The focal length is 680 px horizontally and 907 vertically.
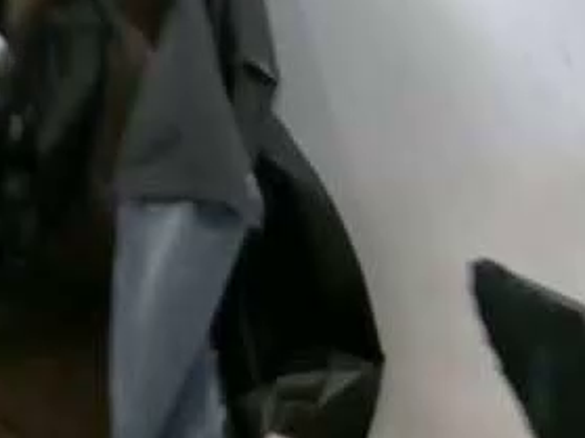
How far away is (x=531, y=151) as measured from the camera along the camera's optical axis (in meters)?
0.377

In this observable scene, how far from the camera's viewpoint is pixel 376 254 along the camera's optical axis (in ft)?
1.350

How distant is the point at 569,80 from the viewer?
36.3 centimetres

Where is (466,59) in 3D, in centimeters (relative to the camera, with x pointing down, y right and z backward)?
(-5.9, 8.4, -37.2)

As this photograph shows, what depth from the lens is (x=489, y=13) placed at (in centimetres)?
36.4

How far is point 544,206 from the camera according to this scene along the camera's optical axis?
38.1cm

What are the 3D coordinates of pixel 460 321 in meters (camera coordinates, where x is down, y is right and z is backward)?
(0.044, 0.091, -0.411)

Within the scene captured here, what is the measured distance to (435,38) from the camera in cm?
37.3

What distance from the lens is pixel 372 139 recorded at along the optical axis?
0.394m

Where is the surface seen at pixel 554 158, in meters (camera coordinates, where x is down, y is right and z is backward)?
(-0.022, 0.126, -0.374)

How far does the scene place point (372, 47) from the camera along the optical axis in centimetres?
38.1

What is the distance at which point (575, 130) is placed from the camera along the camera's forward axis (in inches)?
14.51
